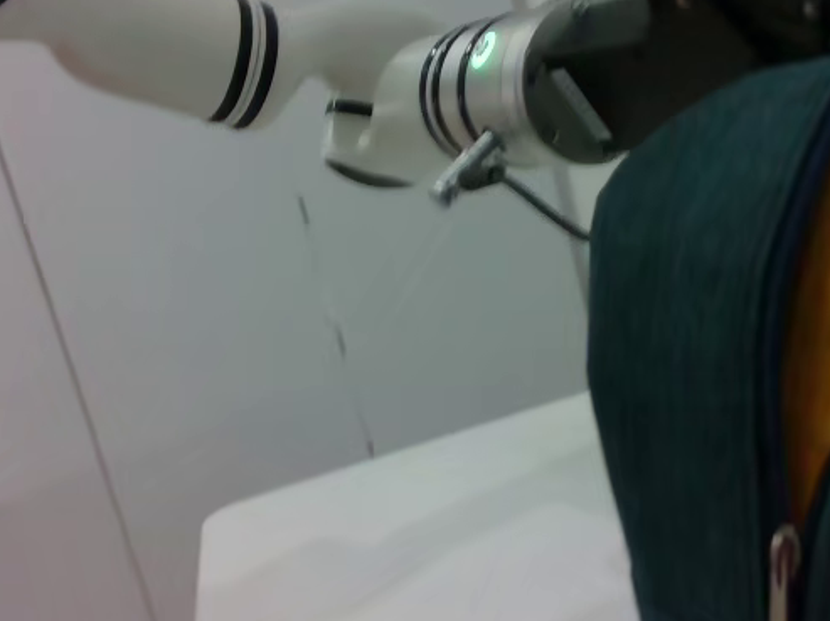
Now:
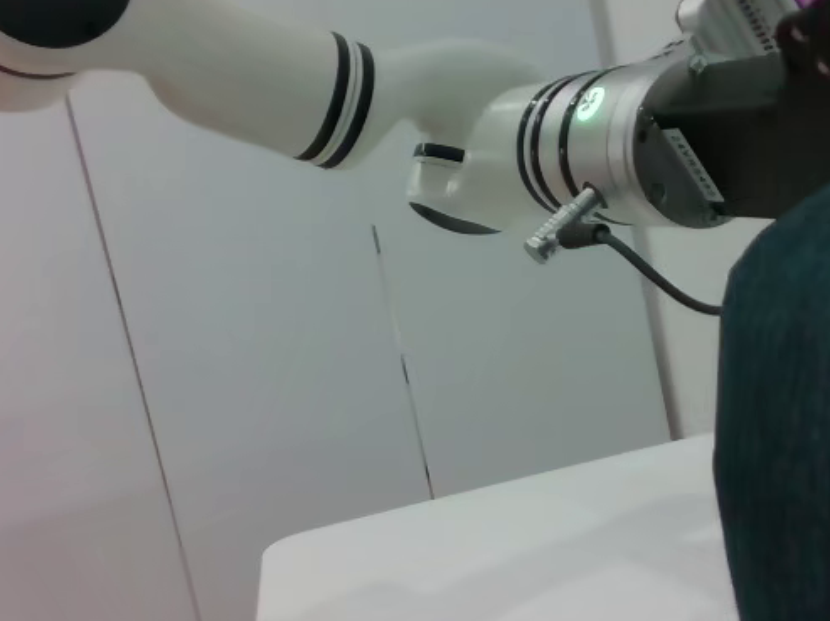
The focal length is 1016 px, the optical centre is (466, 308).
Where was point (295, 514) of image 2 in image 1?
[237, 488]
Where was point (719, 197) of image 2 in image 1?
[607, 134]
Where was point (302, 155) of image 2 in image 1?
[213, 117]
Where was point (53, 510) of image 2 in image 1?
out of view
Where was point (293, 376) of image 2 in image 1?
[227, 351]
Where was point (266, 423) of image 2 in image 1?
[202, 400]
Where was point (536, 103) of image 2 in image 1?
[434, 53]
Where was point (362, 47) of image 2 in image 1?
[265, 6]
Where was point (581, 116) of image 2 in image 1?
[476, 63]
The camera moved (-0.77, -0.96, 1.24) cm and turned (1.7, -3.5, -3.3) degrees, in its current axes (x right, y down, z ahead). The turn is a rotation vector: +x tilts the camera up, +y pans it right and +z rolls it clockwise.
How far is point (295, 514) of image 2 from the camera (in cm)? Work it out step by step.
Match in image 1: (237, 488)
Lens distortion: small
With the camera's turn undone = (237, 488) rotated by (-1.7, 3.5, 3.3) degrees = (290, 505)
Parallax in y = 505 - 514 = -9 px, too small to triangulate
Estimated depth ~ 143.9 cm
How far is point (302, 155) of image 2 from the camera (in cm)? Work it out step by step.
Match in image 1: (213, 117)
Lens distortion: small
With the camera's turn undone = (213, 117) rotated by (-1.7, 3.5, 3.3) degrees = (289, 138)
Parallax in y = 138 - 155 = -17 px
Pixels from centre = 138 - 308 = -170 px
Depth = (focal length * move down - pixels from centre * move ahead) / parallax = (1016 * (-0.96) - (-170) * 1.24) / (-17) = (-975.36 - (-210.8)) / (-17) = -764.56 / (-17) = 45.0 cm
